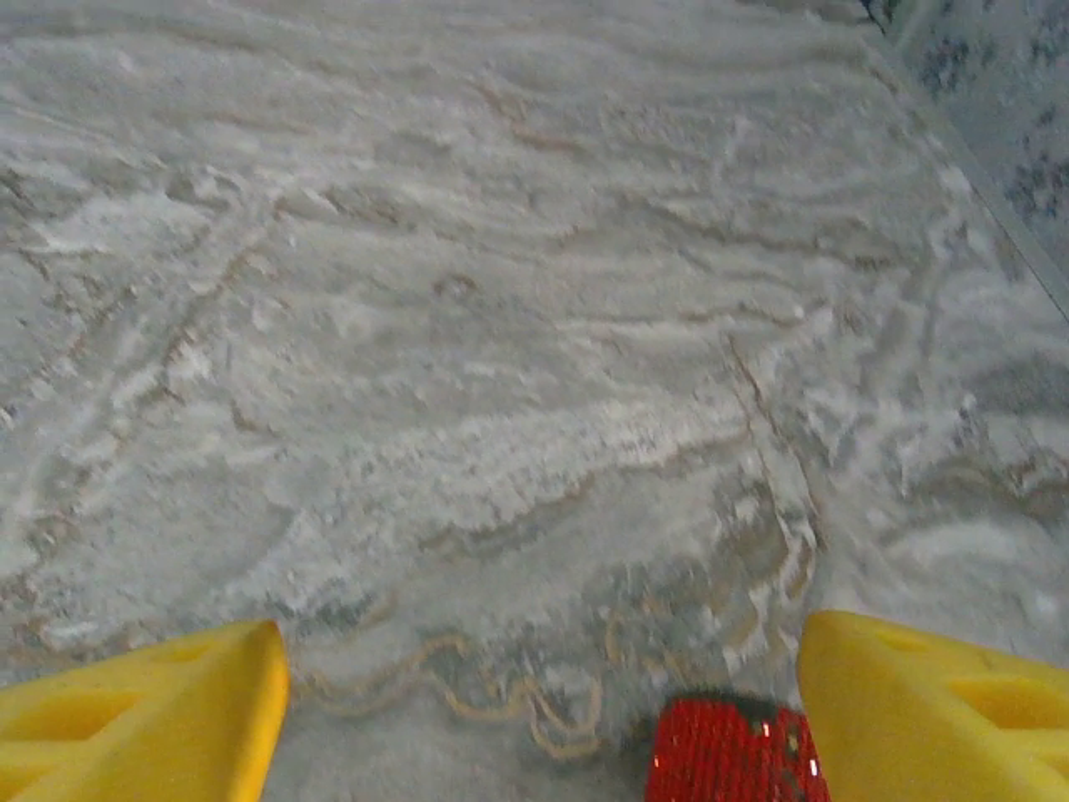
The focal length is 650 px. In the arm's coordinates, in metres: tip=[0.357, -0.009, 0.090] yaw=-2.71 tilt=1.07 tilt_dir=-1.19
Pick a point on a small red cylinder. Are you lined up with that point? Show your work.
Small red cylinder: at (730, 752)
Spot straight below the gripper: (515, 734)
Offset right in the image ≈ 0.040 m
Offset up in the image ≈ -0.009 m
Image right, in the arm's axes = (cos(yaw), sin(yaw)) = (cos(-2.71), sin(-2.71)) = (-0.908, -0.418)
Image up, in the arm's axes = (-sin(yaw), cos(yaw)) = (0.418, -0.908)
Move = offset right × image right + offset up × image up = 0.040 × (-0.908, -0.418) + (-0.009) × (0.418, -0.908) = (-0.040, -0.009) m
New position = tip + move = (0.357, -0.009) + (-0.040, -0.009) = (0.317, -0.018) m
Length of the move = √((-0.040)² + (-0.009)²) = 0.041 m
Lined up (within 0.02 m)? 0.041 ≥ 0.02, so no
